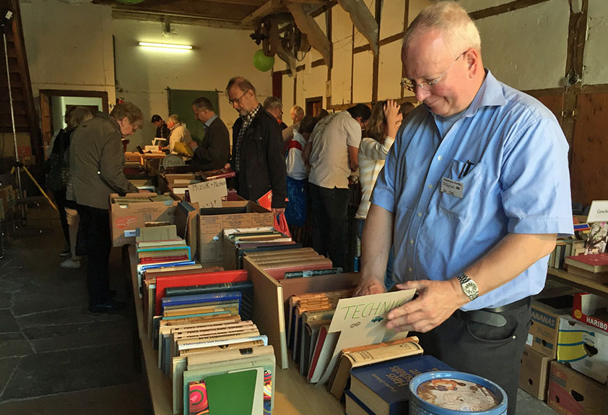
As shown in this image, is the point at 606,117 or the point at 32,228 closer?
the point at 606,117

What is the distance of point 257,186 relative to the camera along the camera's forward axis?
143 inches

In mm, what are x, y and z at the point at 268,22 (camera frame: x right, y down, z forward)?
(-761, -3950, 9963)

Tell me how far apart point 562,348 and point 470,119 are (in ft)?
6.56

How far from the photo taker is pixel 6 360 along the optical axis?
3.11m

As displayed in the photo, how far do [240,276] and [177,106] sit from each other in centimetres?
1061

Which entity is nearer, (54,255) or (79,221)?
(79,221)

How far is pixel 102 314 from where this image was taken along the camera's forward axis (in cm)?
381

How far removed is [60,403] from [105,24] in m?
9.37

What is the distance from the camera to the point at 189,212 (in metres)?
2.50

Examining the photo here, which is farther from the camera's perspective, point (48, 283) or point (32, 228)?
point (32, 228)

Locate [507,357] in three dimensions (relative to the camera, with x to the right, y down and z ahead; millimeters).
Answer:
(586, 430, 1341)

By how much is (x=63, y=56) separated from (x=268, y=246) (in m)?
9.77

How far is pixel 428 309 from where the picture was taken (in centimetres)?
111

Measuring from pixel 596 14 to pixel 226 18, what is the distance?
9171 millimetres

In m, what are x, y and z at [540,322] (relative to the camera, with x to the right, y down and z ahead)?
(1.40, 0.68, 2.77)

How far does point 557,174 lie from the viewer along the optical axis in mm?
1136

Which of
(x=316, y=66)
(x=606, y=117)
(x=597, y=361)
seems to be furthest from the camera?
(x=316, y=66)

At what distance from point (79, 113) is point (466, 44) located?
401cm

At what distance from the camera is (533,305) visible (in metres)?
2.84

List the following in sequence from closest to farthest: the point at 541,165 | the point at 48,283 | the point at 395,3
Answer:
1. the point at 541,165
2. the point at 48,283
3. the point at 395,3

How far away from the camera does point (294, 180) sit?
4831mm

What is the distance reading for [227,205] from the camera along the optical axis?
3.01 meters
